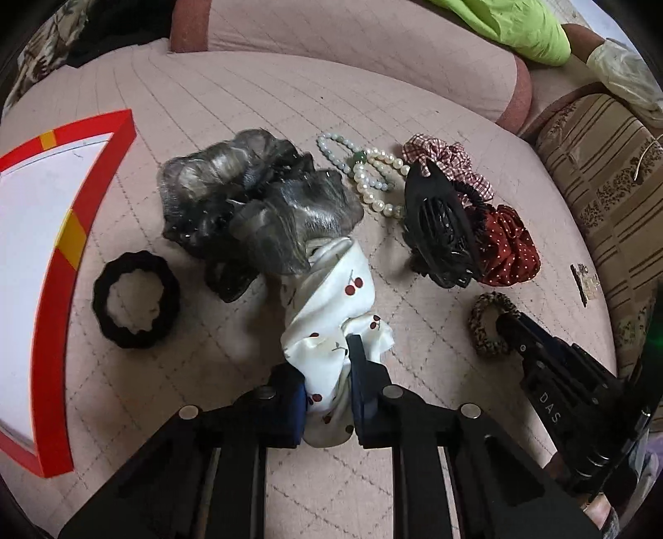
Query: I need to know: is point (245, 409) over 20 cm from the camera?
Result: no
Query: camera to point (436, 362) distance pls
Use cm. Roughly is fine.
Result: 14 cm
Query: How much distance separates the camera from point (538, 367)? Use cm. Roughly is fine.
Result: 11 cm
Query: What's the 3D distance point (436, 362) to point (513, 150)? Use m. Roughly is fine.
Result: 0.46 m
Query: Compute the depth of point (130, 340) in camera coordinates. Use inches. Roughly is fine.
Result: 4 in
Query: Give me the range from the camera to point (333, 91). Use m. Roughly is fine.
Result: 0.24 m
